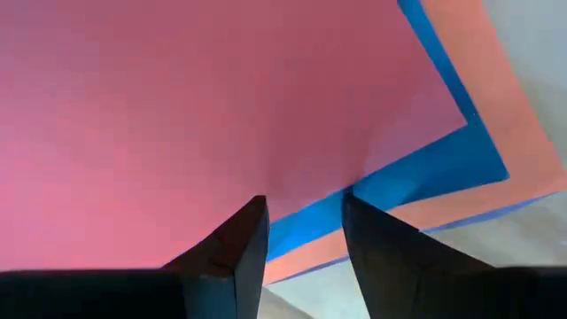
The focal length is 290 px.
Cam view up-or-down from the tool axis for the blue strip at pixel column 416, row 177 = up
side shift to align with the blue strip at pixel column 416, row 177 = right 1.4 inches
